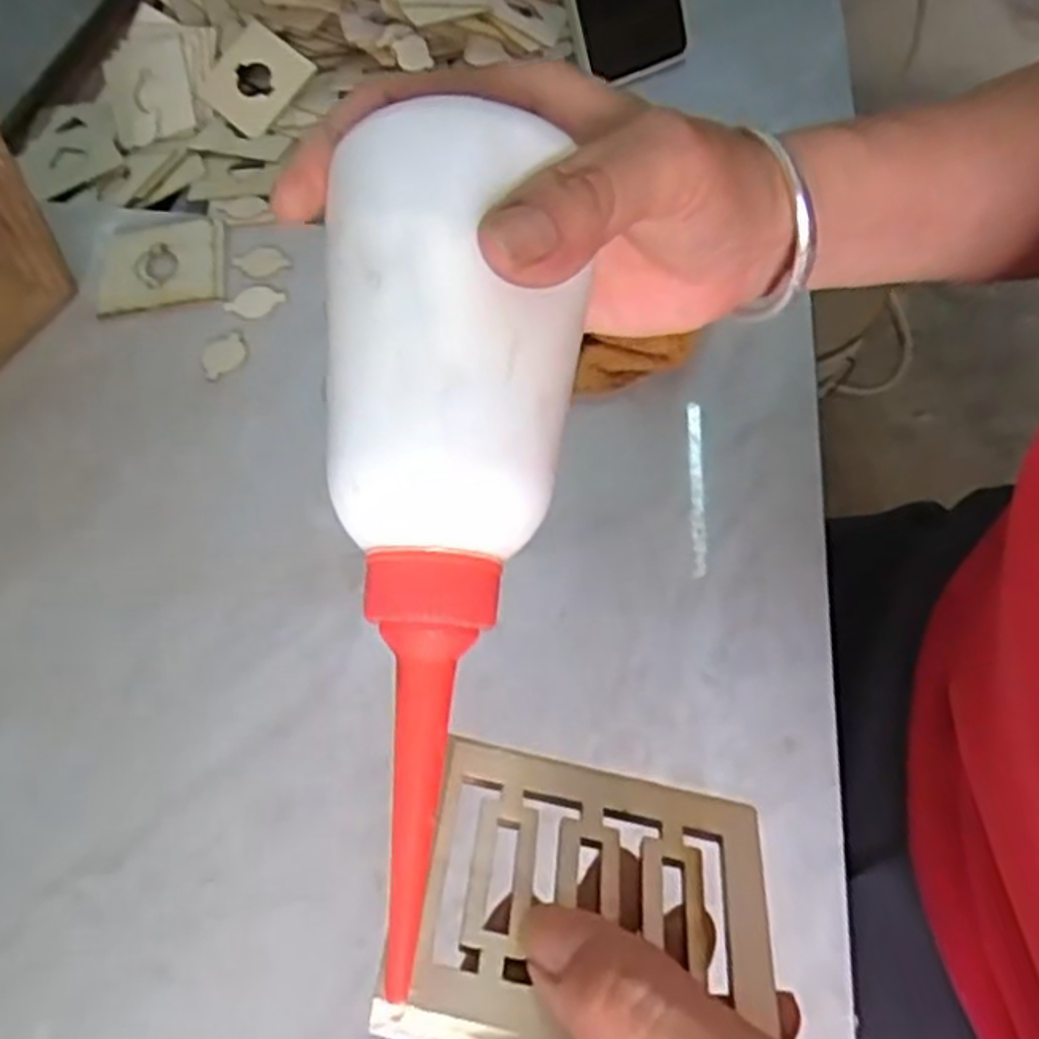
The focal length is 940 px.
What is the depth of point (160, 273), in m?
0.526
